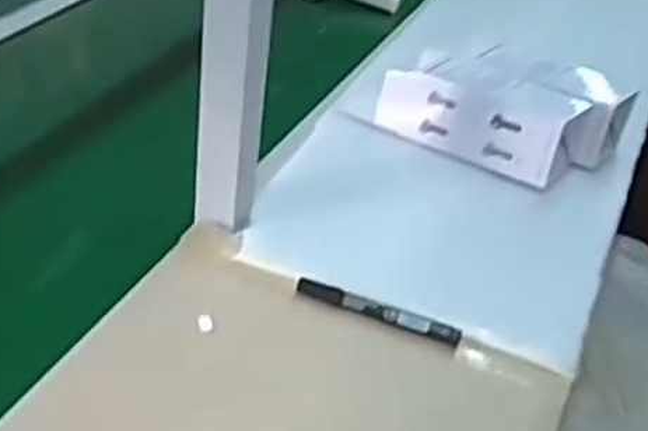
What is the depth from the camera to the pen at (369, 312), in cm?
66.1
